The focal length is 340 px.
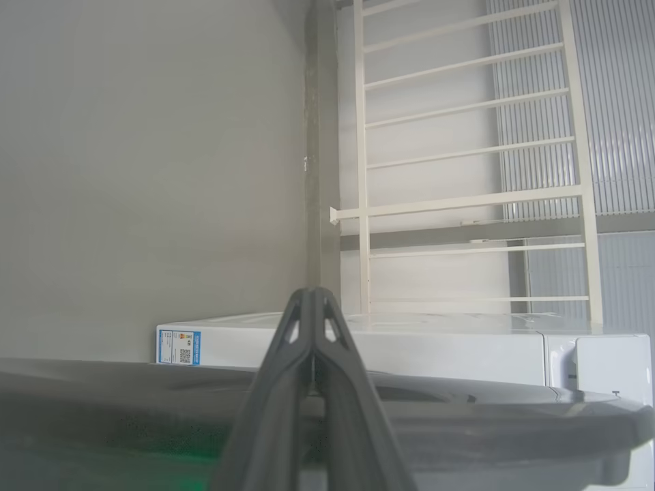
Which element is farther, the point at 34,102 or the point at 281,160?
the point at 281,160

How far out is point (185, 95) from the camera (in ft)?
2.439

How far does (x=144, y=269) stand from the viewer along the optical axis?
63.5cm

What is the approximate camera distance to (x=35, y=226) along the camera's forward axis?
472mm

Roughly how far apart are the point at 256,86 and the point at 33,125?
2.143 ft

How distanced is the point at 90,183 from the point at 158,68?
0.995 feet

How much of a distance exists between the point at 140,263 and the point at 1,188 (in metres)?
0.243

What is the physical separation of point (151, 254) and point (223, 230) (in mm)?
213

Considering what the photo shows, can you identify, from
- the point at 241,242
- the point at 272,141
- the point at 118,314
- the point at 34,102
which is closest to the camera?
the point at 34,102

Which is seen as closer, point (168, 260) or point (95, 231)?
point (95, 231)

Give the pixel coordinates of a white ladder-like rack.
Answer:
(471, 170)

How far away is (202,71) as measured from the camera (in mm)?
794

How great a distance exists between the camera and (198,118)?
778mm

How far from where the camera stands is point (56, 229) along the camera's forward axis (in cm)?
49.8

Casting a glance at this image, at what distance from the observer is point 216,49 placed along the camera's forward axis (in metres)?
0.844

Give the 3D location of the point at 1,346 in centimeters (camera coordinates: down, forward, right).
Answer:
(13.6, 42.5, -43.6)

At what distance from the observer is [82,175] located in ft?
1.764

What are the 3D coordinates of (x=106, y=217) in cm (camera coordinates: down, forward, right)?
(-4.8, 57.1, -38.7)
